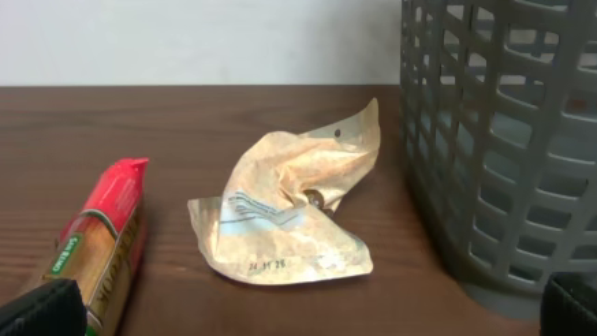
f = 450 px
Q1. Looking at this photo, what's the depth of point (473, 99) (m)? Digits only.
A1. 0.256

Q2. Tell me the distance between point (394, 175) and point (458, 310). Use m. Digits only.
A2. 0.162

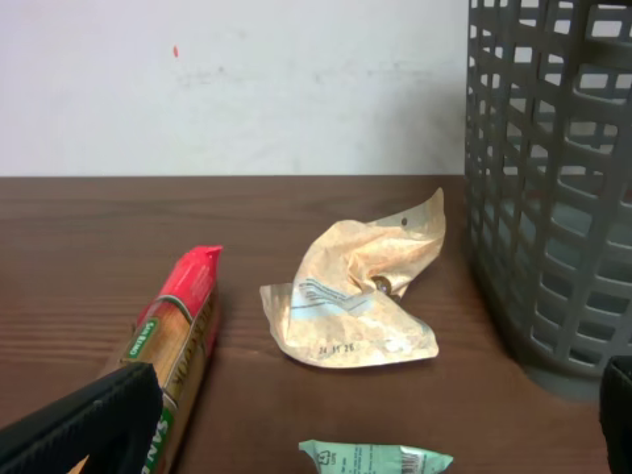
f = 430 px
Q3. Looking at this photo, what's the depth of point (489, 92) (m)? Digits only.
A3. 0.300

Q4. Tell me the distance between point (489, 92) and point (80, 148). Use m. Digits only.
A4. 0.575

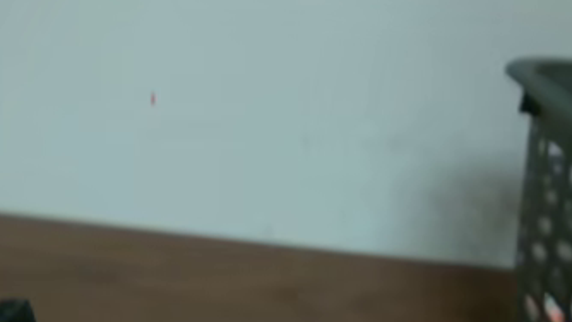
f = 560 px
Q5. Looking at this photo, what's the depth of point (329, 100) (m)? Digits only.
A5. 0.622

Q6. Tell me the distance between point (350, 185) and point (490, 100). Use m. Digits only.
A6. 0.185

